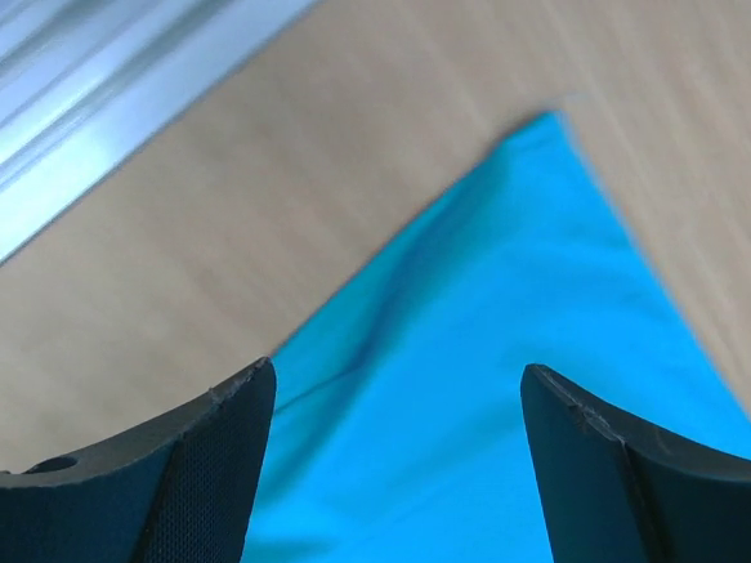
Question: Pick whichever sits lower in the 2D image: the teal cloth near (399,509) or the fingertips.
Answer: the teal cloth near (399,509)

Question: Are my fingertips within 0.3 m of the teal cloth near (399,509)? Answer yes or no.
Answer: yes

